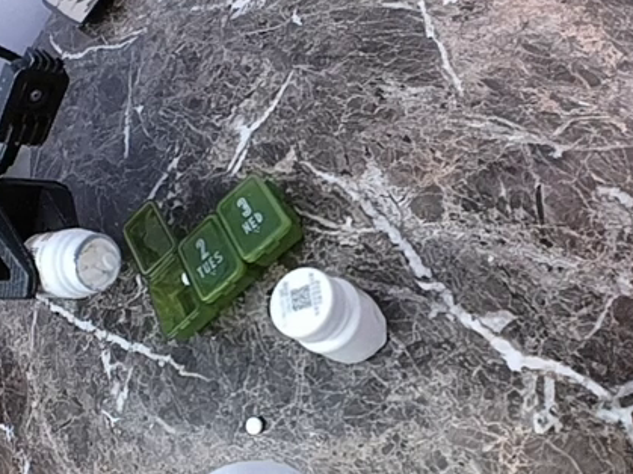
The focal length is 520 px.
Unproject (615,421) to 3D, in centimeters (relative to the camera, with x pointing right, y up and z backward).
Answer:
(10.7, -6.4, -15.5)

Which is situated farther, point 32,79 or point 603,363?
point 32,79

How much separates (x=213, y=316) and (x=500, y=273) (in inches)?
5.56

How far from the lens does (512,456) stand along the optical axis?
17.0 cm

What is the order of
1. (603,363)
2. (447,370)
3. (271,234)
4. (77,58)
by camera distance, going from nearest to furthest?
(603,363)
(447,370)
(271,234)
(77,58)

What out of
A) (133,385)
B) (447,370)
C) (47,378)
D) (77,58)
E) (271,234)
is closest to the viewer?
(447,370)

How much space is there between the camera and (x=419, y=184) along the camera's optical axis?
0.747 feet

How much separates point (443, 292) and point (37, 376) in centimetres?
29.8

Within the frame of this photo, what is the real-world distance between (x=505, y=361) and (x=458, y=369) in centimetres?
1.9

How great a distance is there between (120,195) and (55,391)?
0.147 m

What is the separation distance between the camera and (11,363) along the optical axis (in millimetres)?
359

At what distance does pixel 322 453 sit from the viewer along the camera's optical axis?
0.684 feet

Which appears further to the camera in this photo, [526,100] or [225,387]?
[225,387]

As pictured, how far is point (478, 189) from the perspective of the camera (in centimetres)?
21.2

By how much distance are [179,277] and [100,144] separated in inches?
6.92

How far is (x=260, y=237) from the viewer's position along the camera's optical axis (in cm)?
23.1

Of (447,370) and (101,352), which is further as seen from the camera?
(101,352)

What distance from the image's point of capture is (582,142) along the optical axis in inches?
7.62

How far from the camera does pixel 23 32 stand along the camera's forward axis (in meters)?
0.592

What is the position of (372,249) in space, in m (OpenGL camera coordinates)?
(0.025, -0.006, -0.229)

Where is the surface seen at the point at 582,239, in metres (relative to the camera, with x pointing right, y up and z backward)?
(0.103, -0.001, -0.183)

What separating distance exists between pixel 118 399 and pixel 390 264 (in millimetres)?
181

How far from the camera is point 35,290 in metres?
0.215
